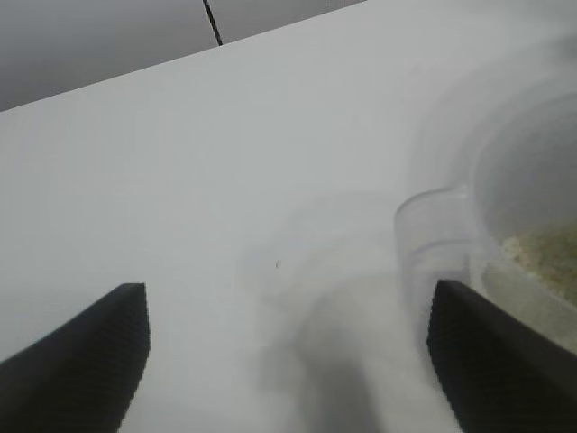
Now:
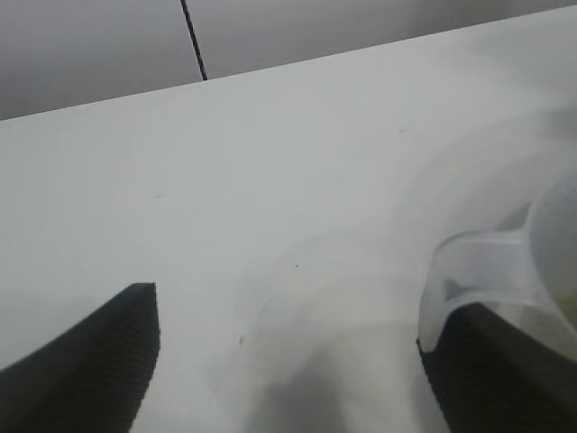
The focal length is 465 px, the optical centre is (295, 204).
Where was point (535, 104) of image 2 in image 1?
[542, 34]
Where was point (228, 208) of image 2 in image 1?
[252, 158]
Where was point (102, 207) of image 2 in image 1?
[137, 167]
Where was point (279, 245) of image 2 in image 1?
[302, 186]
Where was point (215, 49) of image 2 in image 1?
[227, 14]
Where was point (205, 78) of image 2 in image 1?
[220, 42]
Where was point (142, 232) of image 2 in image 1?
[176, 186]
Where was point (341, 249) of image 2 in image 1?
[359, 184]
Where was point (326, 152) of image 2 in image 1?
[340, 99]
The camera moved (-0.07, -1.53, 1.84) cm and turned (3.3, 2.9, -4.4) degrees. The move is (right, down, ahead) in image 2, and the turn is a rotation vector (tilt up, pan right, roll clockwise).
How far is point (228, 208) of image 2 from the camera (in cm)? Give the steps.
Match in image 1: (252, 158)
Lens distortion: small
Corrected for the turn = (252, 158) rotated by (-3.3, -2.9, 4.4) degrees = (231, 181)
Shift in y = 181 - 208 = -27 px
Pixels from centre = 181 - 204 = -23 px
Depth = (focal length × move down - pixels from centre × move ahead) / shift = (465 × (-1.53) - (-23) × 1.84) / (-27) = (-711.45 - (-42.32)) / (-27) = -669.13 / (-27) = 24.8 cm
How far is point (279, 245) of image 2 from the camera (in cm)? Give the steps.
Match in image 1: (302, 186)
Lens distortion: small
Corrected for the turn = (302, 186) rotated by (-3.3, -2.9, 4.4) degrees = (279, 212)
Shift in y = 212 - 245 = -33 px
Pixels from centre = 212 - 204 = 8 px
Depth = (focal length × move down - pixels from centre × move ahead) / shift = (465 × (-1.53) - 8 × 1.84) / (-33) = (-711.45 - 14.72) / (-33) = -726.17 / (-33) = 22.0 cm
